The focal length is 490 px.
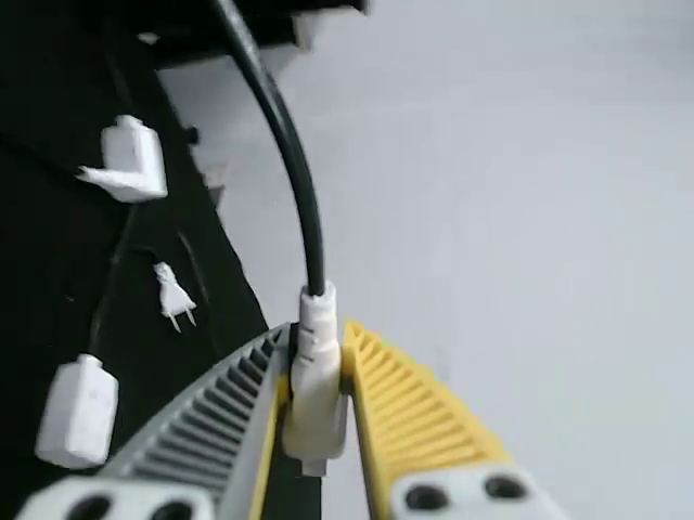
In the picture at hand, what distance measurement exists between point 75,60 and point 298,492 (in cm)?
54.5

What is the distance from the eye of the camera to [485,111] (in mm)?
1327

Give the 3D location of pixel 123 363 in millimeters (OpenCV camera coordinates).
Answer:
(-138, 71, 321)

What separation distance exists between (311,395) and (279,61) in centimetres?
169.2

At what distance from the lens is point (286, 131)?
9.9 centimetres

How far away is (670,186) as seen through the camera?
41.78 inches

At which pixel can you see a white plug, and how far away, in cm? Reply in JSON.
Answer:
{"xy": [313, 389], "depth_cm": 11.6}

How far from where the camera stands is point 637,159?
1.125 meters

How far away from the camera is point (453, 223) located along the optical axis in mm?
1147

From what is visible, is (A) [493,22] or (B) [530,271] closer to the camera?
(B) [530,271]

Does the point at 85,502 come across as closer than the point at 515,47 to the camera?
Yes

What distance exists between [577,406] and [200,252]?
0.720m

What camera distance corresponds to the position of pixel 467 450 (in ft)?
0.269

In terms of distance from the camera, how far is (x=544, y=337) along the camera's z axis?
93.6cm

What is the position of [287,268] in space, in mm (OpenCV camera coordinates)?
(-119, 34, 1221)

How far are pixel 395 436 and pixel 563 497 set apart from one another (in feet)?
2.814

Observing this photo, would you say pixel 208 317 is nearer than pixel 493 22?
Yes

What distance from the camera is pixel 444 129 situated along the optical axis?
52.39 inches
